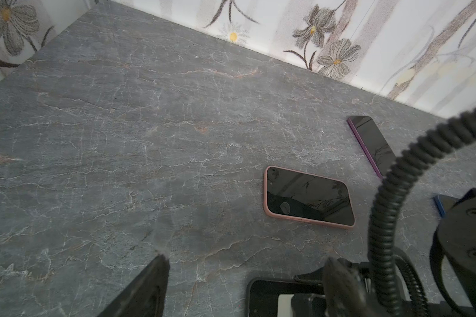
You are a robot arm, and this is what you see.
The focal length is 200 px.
(1) Tell me the width of the phone at x=303, y=197 in the real world.
Solution: 76 millimeters.
(2) Let me know the depth of the pink case at x=266, y=209.
Solution: 276 millimeters.
